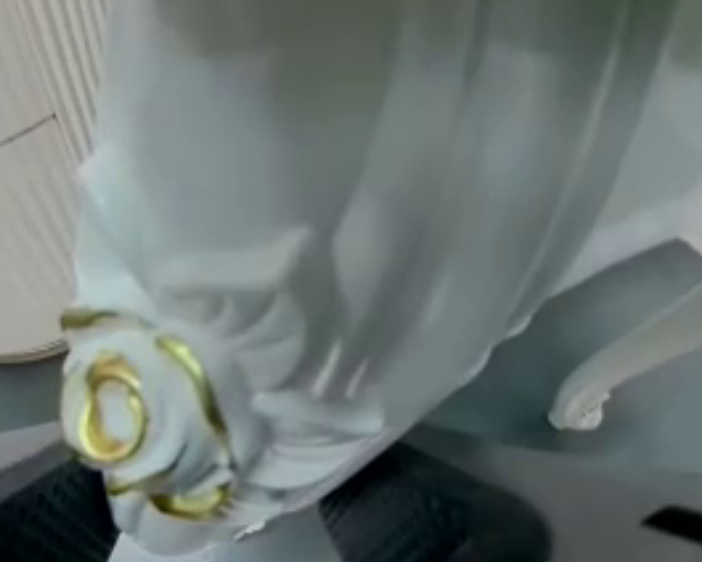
Input: What's the as-the-crow-flies distance from the point at (59, 178) to the point at (1, 377)?
a) 30 centimetres b) 62 centimetres
Output: a) 30 centimetres
Input: Which one is closer up, the point at (1, 377) or the point at (59, 178)?
a) the point at (1, 377) b) the point at (59, 178)
Output: b) the point at (59, 178)
Input: In three-dimensional space, how far apart are the point at (552, 441) and the point at (3, 383)?
a) 120 centimetres b) 56 centimetres
Output: b) 56 centimetres
Input: Give me the range from the camera to the point at (3, 383).
a) 54 centimetres b) 30 centimetres
Output: b) 30 centimetres
Input: If I'm looking through this camera, how far away is the point at (552, 441)?
a) 41 centimetres b) 58 centimetres
Output: a) 41 centimetres
